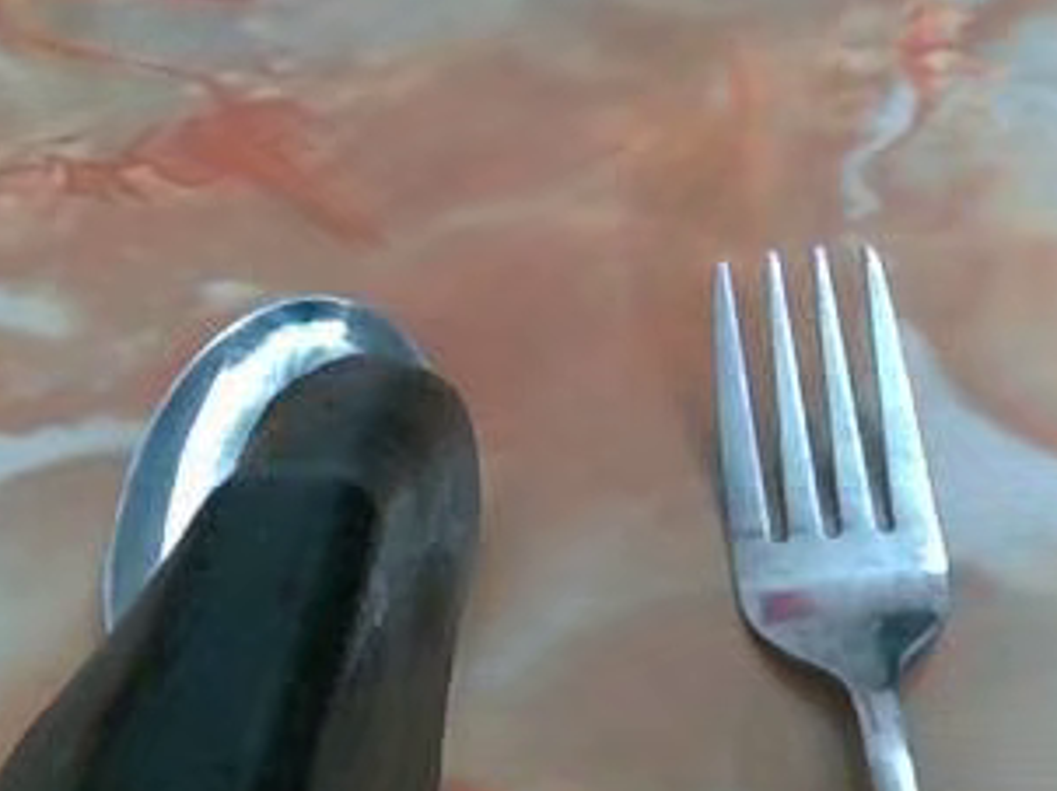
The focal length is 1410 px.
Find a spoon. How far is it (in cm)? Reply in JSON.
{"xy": [274, 344], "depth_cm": 16.4}
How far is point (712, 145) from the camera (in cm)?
21.7
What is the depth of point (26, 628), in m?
0.17
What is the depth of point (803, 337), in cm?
18.6
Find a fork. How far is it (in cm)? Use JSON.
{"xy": [841, 586], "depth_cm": 15.7}
